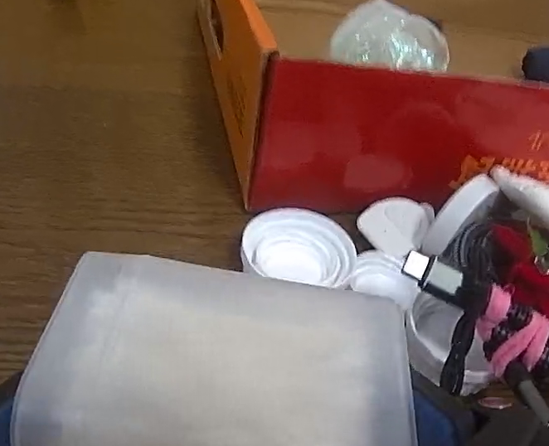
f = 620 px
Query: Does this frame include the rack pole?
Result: no
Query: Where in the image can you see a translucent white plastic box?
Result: (219, 385)
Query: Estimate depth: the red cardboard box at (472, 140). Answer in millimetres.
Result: Its depth is about 241 millimeters.
